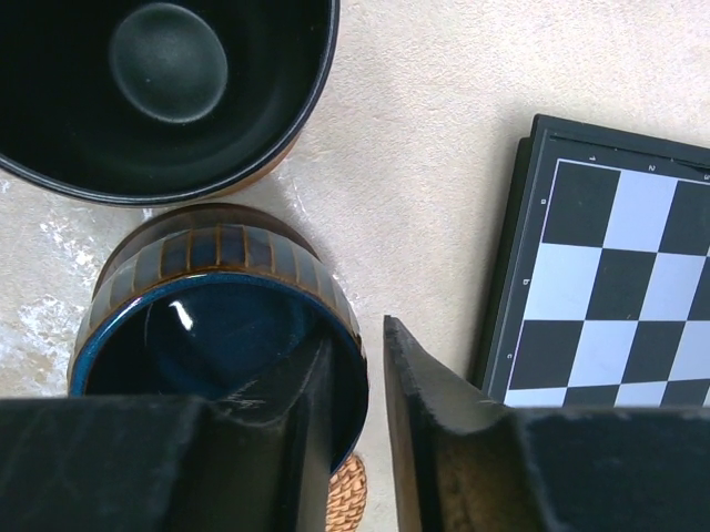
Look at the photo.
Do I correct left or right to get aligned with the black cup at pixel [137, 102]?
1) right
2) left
2
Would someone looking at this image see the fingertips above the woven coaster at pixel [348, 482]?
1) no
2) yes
2
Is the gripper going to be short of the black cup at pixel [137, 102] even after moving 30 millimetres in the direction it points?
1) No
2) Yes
2
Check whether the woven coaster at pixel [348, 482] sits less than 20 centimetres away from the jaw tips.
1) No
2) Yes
2
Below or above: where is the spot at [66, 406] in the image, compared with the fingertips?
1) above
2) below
2
